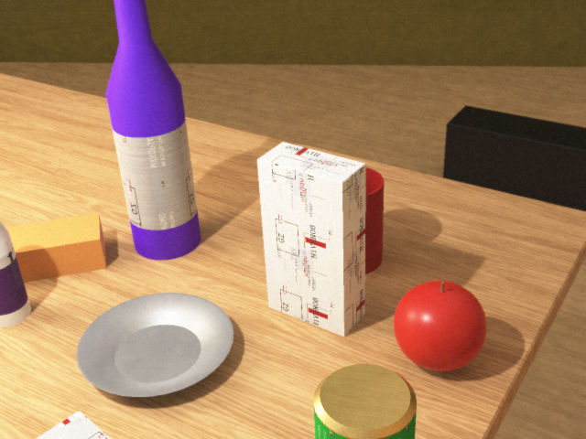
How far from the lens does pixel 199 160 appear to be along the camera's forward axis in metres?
1.042

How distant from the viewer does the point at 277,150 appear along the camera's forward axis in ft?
2.251

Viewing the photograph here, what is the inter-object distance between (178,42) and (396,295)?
344.7 cm

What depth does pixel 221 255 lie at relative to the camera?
2.771 ft

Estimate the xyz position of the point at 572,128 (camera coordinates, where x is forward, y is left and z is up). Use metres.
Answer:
(2.653, -0.974, 0.317)

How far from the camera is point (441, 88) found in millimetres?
3611

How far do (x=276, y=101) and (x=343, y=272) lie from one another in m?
2.945

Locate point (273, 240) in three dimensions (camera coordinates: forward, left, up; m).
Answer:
(0.712, 0.018, -0.019)

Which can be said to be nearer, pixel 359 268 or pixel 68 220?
pixel 359 268

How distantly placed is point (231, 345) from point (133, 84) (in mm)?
269

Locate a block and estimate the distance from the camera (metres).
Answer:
(59, 247), 0.806 metres

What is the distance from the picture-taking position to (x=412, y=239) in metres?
0.855

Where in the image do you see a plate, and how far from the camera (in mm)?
[155, 345], 716 mm

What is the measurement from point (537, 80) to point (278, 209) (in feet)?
10.623

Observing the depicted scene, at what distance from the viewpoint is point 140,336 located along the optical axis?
0.728 metres

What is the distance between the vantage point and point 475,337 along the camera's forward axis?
0.640m

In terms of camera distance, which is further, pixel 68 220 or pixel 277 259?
pixel 68 220

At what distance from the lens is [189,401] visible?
2.161 feet

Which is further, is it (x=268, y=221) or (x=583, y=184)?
(x=583, y=184)
